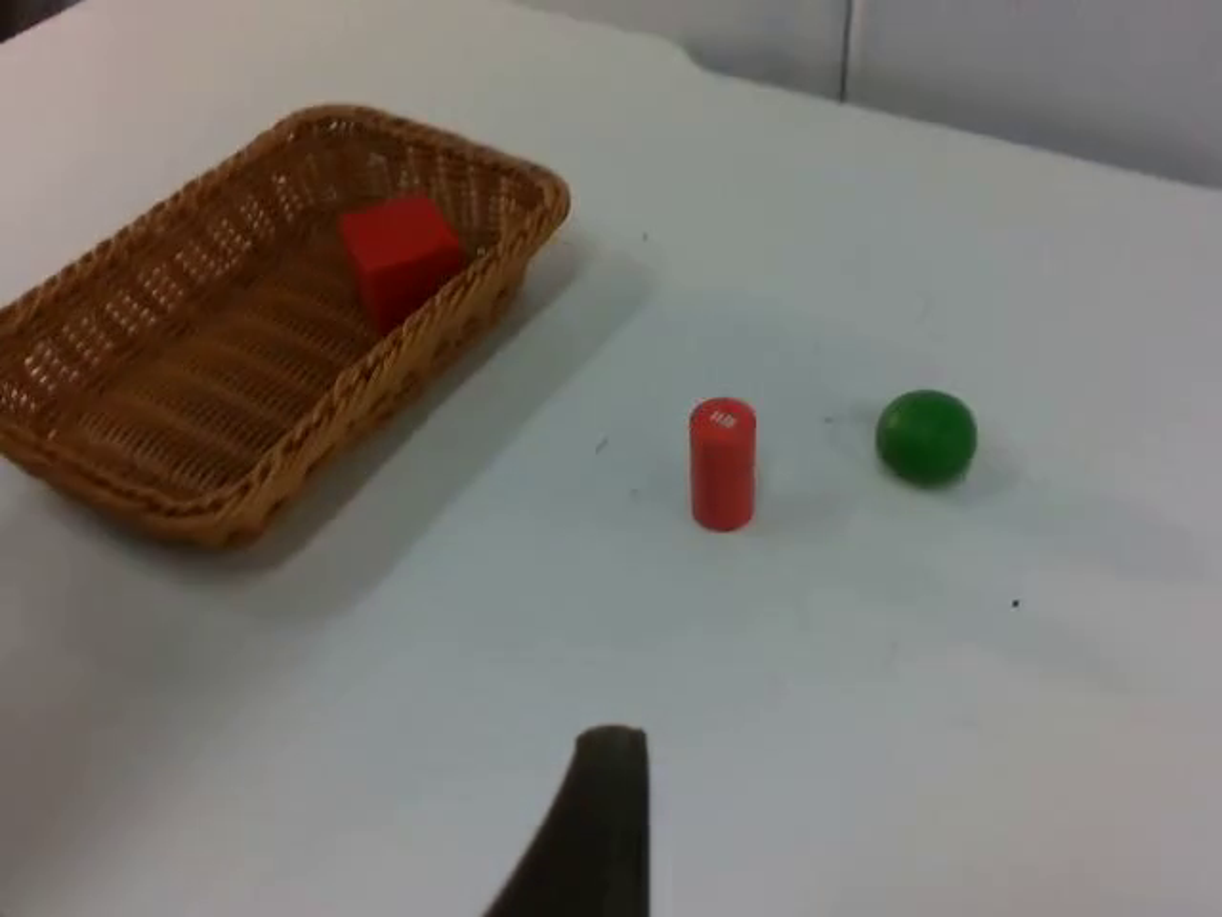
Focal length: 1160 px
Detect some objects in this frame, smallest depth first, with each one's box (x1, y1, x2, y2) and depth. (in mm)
red cylinder: [689, 397, 756, 531]; 492 mm
green ball: [876, 390, 978, 487]; 521 mm
red cube: [340, 197, 468, 334]; 588 mm
brown wicker basket: [0, 107, 569, 546]; 612 mm

